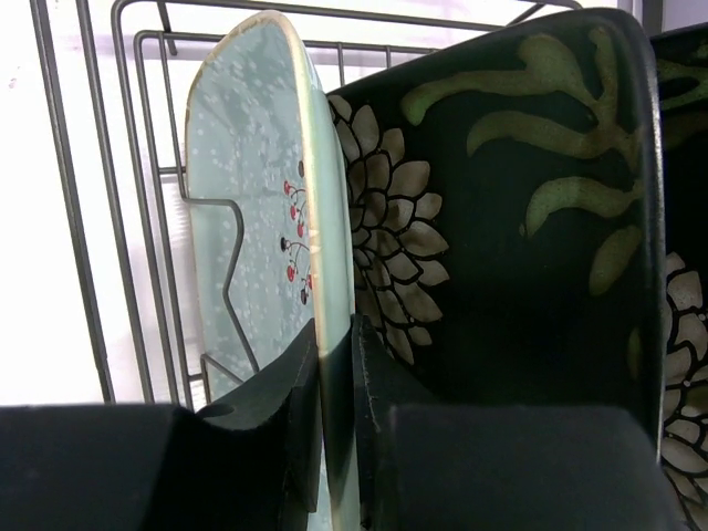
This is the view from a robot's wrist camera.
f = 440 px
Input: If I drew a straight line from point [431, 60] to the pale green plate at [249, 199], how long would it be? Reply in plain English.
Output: About 97 millimeters apart.
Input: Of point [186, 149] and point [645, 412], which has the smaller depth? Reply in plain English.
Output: Closer: point [645, 412]
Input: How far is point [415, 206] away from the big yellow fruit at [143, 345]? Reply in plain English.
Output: I don't see the big yellow fruit anywhere in the frame.
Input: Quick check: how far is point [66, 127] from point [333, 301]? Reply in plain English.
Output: ~180 millimeters
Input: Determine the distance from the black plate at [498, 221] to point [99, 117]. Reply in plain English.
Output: ~198 millimeters
